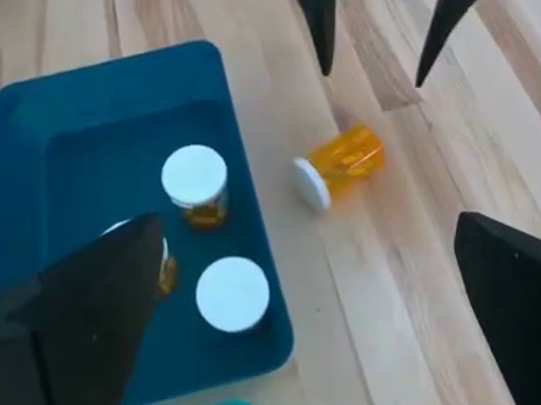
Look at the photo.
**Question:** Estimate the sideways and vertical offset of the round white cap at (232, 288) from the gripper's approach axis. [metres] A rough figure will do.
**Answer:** left 0.03 m and down 0.12 m

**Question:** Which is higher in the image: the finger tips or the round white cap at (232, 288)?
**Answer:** the finger tips

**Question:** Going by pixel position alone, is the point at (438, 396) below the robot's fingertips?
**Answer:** yes

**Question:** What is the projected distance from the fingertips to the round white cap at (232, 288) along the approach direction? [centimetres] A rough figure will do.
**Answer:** 14 cm

